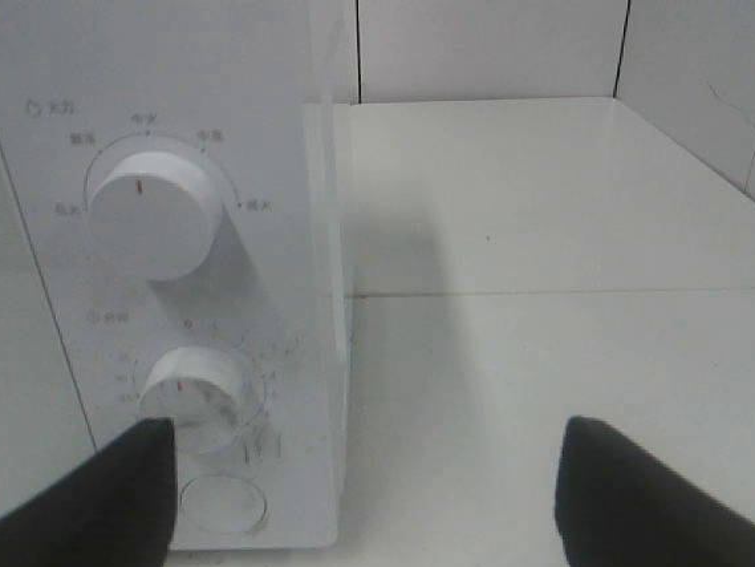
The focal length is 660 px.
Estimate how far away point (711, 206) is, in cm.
66.6
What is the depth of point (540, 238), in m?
0.611
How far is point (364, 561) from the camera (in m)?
0.310
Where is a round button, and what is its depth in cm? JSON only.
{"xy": [223, 503], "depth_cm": 28.0}
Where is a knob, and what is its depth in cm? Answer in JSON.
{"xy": [158, 209], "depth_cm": 19.6}
